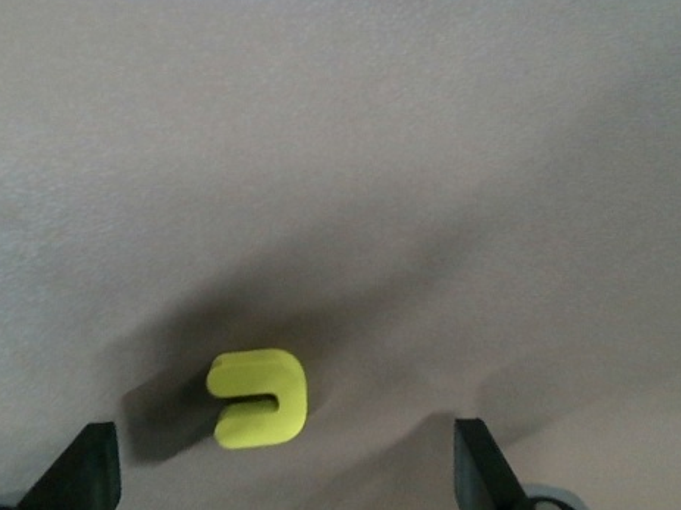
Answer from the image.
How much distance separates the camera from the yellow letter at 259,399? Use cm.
approx. 15.0 centimetres
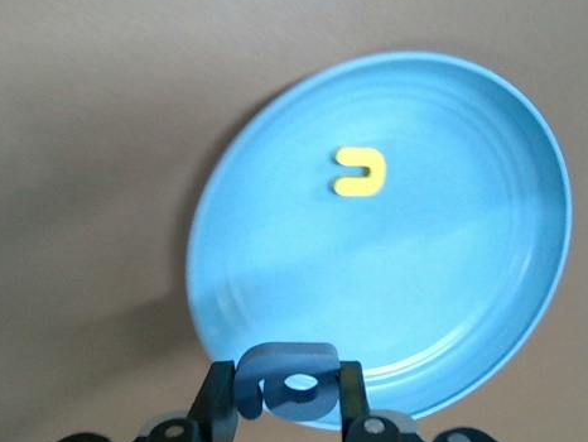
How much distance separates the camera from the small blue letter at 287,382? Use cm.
approx. 15.3 centimetres
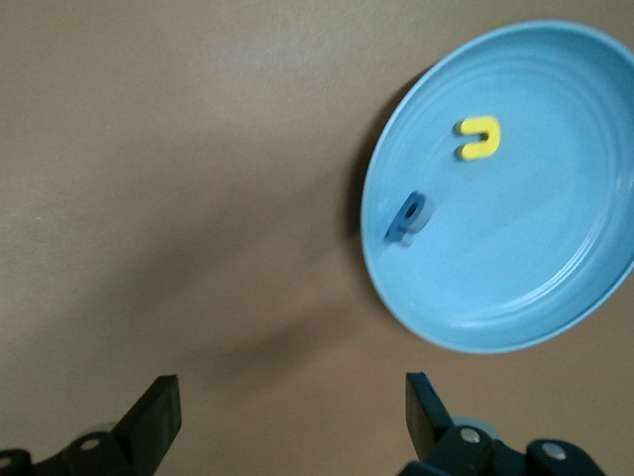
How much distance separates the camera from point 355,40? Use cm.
approx. 20.8 centimetres
